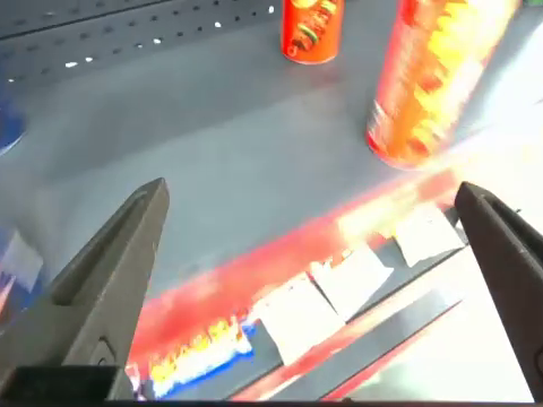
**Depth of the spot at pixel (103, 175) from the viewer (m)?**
About 0.316 m from the camera.

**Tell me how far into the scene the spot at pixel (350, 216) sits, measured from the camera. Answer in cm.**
It's about 29.2 cm away.

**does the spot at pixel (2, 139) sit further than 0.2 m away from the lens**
yes

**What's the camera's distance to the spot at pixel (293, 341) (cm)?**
It's 62.0 cm away.

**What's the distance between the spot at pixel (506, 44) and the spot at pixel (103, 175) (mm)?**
Best guess: 482 mm.

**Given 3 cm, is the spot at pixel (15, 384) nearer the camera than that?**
no

